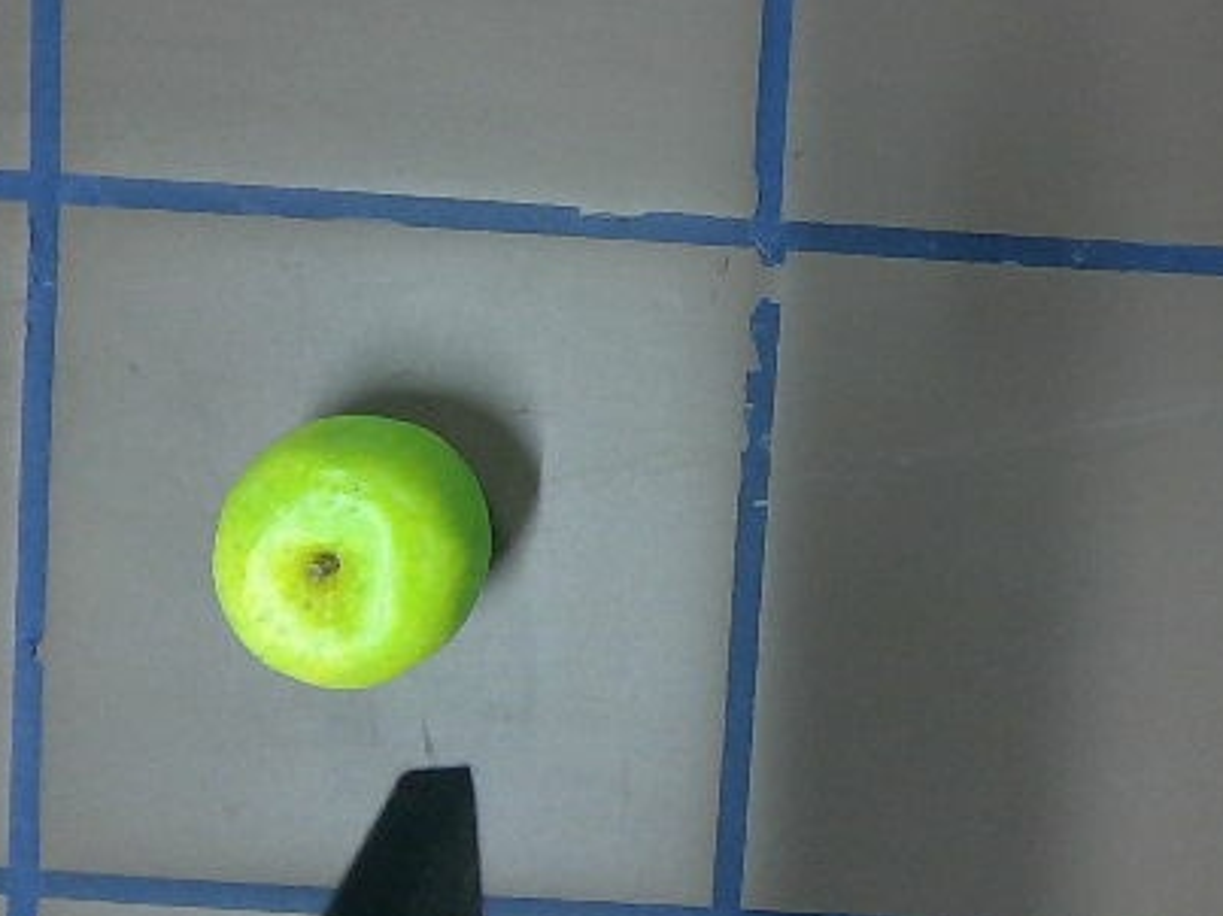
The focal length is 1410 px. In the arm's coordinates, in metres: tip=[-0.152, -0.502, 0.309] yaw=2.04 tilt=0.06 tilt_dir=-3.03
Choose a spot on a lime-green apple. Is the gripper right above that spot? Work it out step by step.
Lime-green apple: pixel (353, 553)
Going straight down, the gripper lands at: (813, 407)
Offset right in the image ≈ -0.138 m
Offset up in the image ≈ -0.031 m
Image right, in the arm's axes = (cos(yaw), sin(yaw)) = (cos(2.04), sin(2.04)) = (-0.452, 0.892)
Image up, in the arm's axes = (-sin(yaw), cos(yaw)) = (-0.892, -0.452)
Move = offset right × image right + offset up × image up = -0.138 × (-0.452, 0.892) + (-0.031) × (-0.892, -0.452) = (0.090, -0.109) m
Target = tip + move = (-0.152, -0.502) + (0.090, -0.109) = (-0.062, -0.611) m
Distance to move = √(0.090² + (-0.109)²) = 0.141 m
Lined up (within 0.02 m)? 0.141 ≥ 0.02, so no
